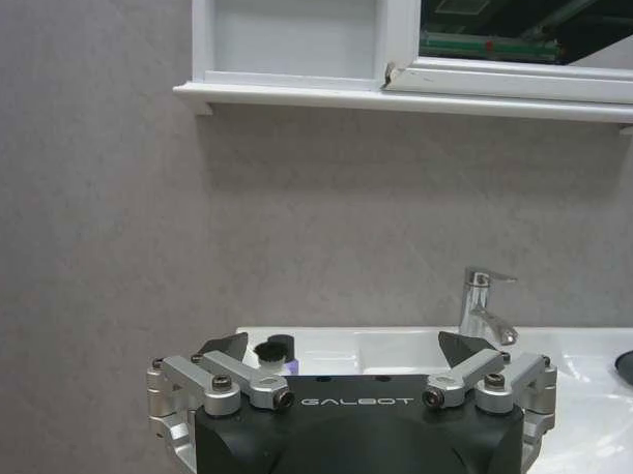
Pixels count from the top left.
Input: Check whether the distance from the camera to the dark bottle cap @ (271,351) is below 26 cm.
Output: Nope
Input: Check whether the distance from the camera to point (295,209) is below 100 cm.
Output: Yep
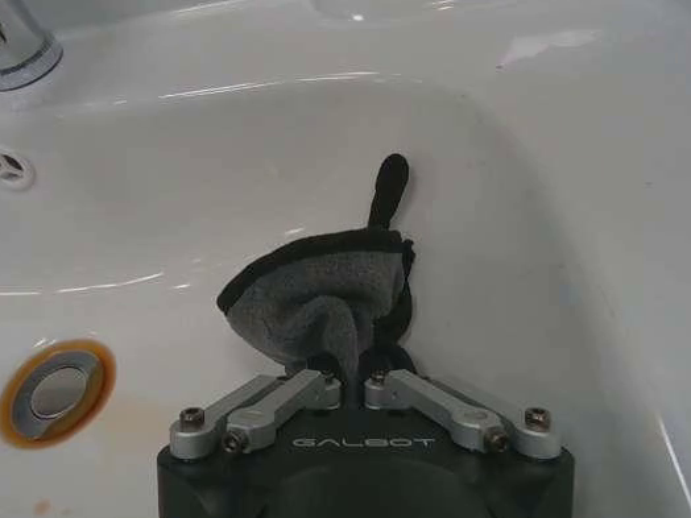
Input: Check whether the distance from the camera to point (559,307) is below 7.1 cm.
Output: Nope
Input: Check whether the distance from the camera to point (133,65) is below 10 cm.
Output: Nope
